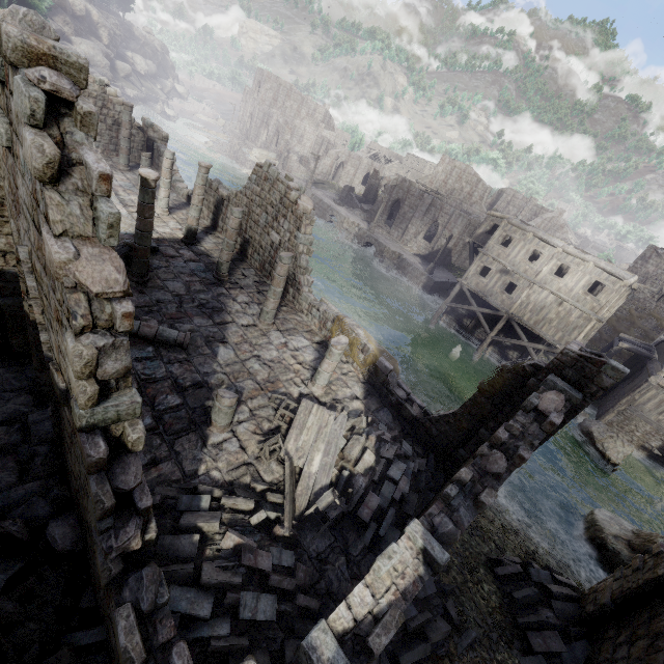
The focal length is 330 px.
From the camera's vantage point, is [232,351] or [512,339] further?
[512,339]

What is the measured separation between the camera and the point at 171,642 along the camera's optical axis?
4398 millimetres

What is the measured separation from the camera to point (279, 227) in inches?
628

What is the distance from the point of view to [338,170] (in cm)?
6394

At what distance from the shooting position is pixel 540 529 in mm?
14242

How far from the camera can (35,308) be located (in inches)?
195

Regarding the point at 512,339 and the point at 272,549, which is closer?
the point at 272,549

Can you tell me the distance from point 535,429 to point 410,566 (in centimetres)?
430

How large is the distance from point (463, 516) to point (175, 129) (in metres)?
69.2

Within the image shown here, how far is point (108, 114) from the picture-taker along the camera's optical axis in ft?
71.5

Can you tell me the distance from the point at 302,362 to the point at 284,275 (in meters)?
3.37

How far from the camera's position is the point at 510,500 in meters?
15.1

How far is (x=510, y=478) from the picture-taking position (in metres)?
16.7

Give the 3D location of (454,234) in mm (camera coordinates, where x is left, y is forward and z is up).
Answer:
(-14685, 39656, 11587)

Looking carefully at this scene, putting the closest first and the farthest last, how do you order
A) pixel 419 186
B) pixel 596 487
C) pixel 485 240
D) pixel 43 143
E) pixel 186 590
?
pixel 43 143 → pixel 186 590 → pixel 596 487 → pixel 485 240 → pixel 419 186

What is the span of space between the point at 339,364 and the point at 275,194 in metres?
8.76

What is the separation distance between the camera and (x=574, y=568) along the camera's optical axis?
13.0m

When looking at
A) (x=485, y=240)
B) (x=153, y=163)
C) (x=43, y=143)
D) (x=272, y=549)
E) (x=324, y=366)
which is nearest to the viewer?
(x=43, y=143)

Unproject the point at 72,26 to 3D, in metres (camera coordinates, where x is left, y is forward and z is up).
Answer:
(55.48, 70.88, 65.23)

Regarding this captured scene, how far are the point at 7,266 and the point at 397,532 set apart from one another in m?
10.7

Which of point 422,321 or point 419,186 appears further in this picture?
point 419,186

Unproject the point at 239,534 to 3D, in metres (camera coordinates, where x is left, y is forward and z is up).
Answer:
(1.77, 6.34, -3.87)

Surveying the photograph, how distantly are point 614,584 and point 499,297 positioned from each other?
67.0ft
